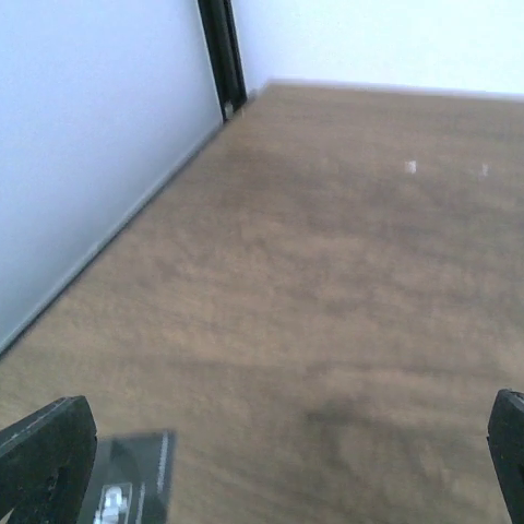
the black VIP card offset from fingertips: 8.2cm left; 12.2cm down; 7.4cm forward
